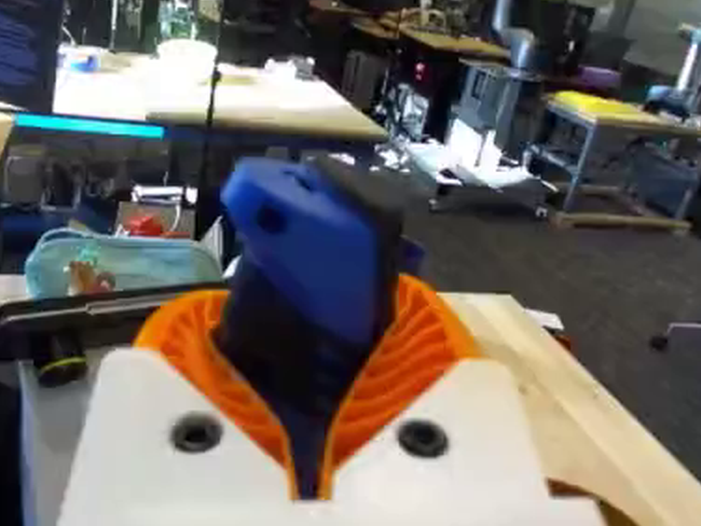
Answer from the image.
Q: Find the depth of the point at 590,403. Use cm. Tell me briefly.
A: From the viewpoint of this photo, the point at 590,403 is 86.6 cm away.
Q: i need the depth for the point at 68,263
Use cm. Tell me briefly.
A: The point at 68,263 sits 81.3 cm from the camera.
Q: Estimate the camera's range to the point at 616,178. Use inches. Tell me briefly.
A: In camera coordinates, the point at 616,178 has a depth of 185.8 in.
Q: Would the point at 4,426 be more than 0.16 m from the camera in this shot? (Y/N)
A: Y
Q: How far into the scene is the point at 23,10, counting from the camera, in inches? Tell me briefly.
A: The range from the camera to the point at 23,10 is 53.0 in.
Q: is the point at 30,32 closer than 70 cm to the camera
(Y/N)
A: N
